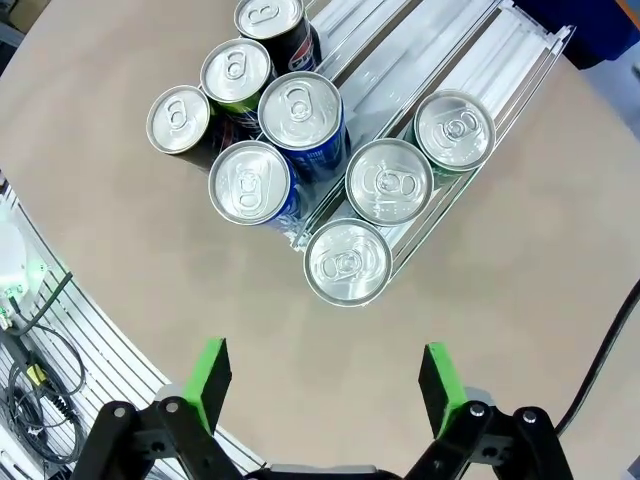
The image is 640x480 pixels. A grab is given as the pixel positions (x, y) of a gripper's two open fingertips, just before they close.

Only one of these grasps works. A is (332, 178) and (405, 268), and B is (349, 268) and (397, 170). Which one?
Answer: A

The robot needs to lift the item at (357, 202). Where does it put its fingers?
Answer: [[356, 135], [416, 240]]

